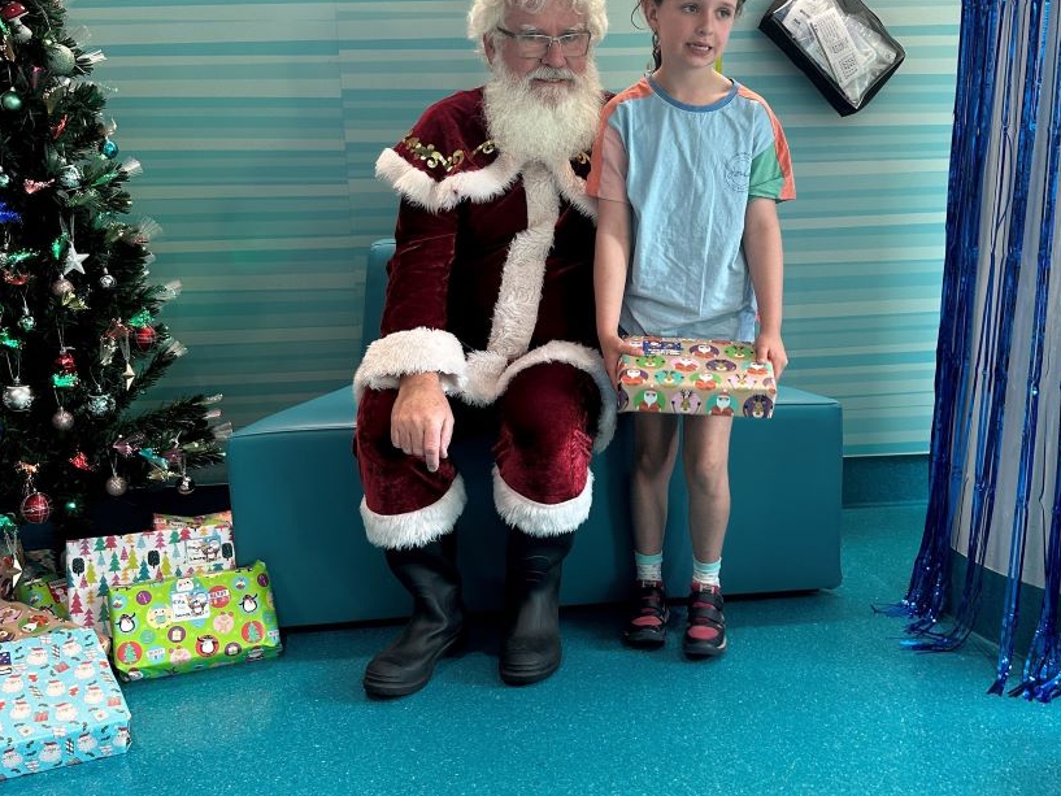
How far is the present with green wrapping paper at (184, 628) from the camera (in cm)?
232.0
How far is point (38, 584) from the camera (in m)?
2.557
